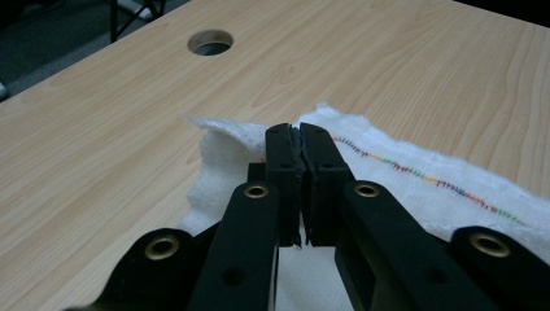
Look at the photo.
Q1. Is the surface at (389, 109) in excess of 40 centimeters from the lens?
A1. Nope.

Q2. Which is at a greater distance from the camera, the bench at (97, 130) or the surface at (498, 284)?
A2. bench at (97, 130)

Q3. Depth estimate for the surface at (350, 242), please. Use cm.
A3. 7.7

